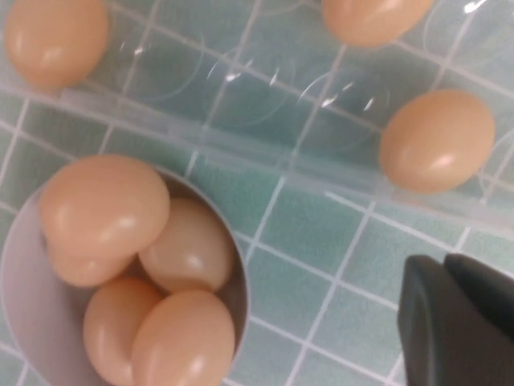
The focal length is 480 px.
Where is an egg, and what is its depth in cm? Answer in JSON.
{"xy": [438, 141], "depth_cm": 19.6}
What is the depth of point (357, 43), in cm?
20.8
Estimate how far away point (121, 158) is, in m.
0.204
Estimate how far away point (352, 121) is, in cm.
24.5
